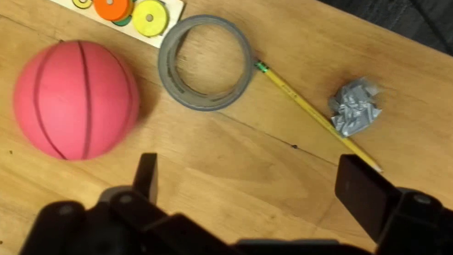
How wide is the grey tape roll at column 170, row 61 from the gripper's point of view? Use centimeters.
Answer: 9 cm
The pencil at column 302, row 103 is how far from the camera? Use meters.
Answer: 0.35 m
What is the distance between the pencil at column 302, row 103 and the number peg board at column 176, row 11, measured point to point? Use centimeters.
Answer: 16 cm
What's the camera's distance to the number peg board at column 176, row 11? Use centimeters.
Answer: 34 cm
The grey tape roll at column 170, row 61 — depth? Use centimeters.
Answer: 34 cm
